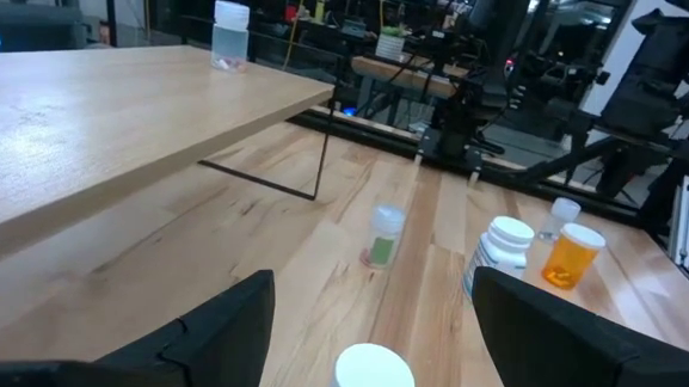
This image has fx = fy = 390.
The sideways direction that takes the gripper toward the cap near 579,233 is right.
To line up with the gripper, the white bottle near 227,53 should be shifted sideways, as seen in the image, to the right.
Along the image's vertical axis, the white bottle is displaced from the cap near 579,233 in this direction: up.
